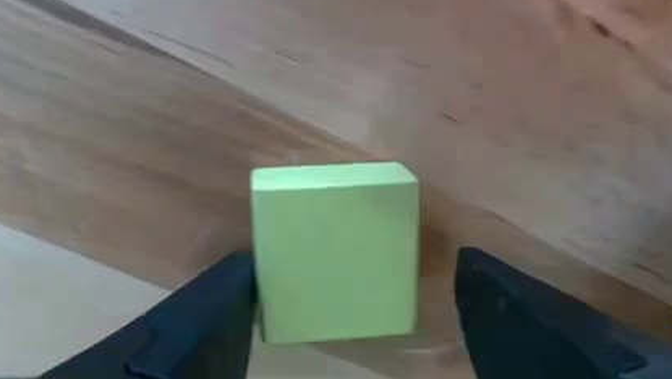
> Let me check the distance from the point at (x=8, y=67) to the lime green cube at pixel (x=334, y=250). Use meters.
approx. 0.067 meters
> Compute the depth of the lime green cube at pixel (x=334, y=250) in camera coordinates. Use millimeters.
approx. 97 millimeters
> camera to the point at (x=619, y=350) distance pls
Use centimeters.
approx. 6.6 centimeters
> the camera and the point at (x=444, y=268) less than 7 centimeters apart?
no
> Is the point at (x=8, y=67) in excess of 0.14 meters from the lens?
no
